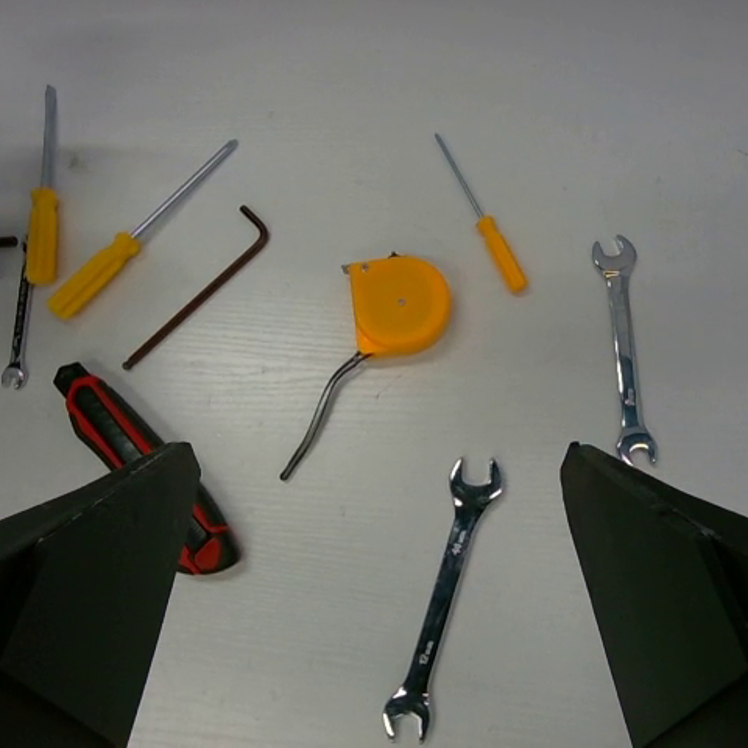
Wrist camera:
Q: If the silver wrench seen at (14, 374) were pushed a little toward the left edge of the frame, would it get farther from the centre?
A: yes
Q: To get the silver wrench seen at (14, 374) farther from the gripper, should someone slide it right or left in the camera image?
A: left
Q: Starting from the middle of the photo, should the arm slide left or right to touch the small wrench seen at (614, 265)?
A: right
